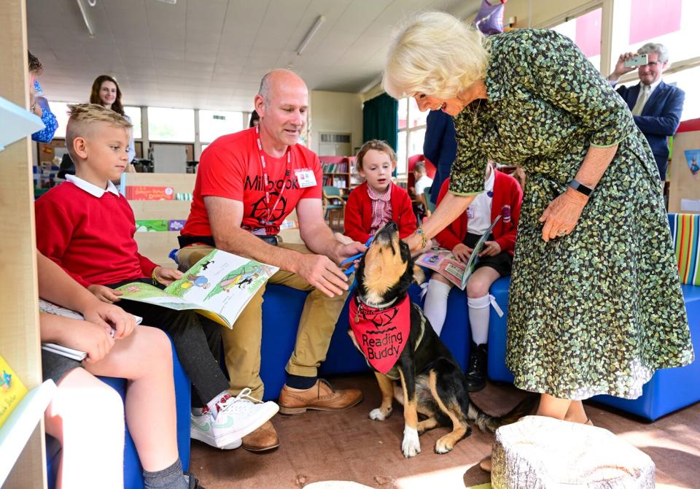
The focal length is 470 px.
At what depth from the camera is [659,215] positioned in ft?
4.36

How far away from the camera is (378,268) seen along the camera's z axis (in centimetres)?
169

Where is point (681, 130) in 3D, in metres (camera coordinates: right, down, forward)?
(2.29, -0.79, 3.24)

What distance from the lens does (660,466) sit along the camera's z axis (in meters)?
1.54

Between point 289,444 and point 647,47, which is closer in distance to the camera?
point 289,444

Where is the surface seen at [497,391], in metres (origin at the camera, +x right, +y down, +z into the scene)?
(0.69, 0.69, 2.20)

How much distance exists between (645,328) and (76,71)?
39.7 ft

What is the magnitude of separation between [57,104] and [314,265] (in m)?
15.3

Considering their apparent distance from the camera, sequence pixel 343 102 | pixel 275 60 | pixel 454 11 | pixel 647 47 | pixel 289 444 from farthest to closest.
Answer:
1. pixel 343 102
2. pixel 275 60
3. pixel 454 11
4. pixel 647 47
5. pixel 289 444

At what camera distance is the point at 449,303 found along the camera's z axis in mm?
2332

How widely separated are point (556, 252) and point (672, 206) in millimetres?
2358

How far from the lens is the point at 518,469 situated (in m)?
1.20

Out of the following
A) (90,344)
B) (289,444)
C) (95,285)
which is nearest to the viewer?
(90,344)

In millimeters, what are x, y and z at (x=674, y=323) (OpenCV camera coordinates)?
(945, 231, 1365)

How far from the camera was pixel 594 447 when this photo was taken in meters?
1.24

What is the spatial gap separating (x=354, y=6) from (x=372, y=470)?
7.20 metres

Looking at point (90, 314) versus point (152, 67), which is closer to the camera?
point (90, 314)

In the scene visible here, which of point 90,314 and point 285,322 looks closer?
point 90,314

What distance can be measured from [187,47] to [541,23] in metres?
6.29

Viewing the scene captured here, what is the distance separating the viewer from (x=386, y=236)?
1671 millimetres

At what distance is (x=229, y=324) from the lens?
1341 millimetres

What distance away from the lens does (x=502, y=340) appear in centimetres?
217

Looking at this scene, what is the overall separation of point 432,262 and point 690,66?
4220mm
